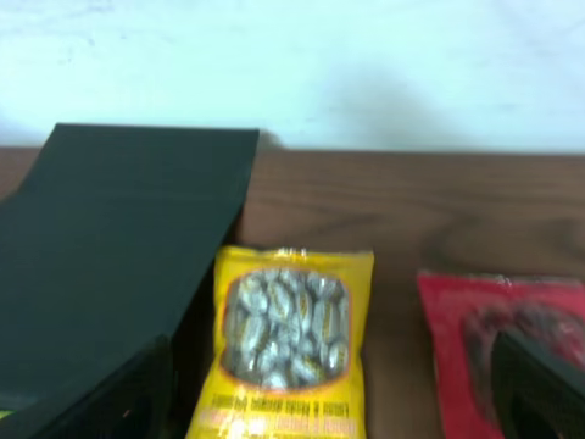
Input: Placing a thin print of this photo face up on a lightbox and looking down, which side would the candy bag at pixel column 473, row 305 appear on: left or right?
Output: right
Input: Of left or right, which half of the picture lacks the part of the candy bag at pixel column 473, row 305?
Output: left
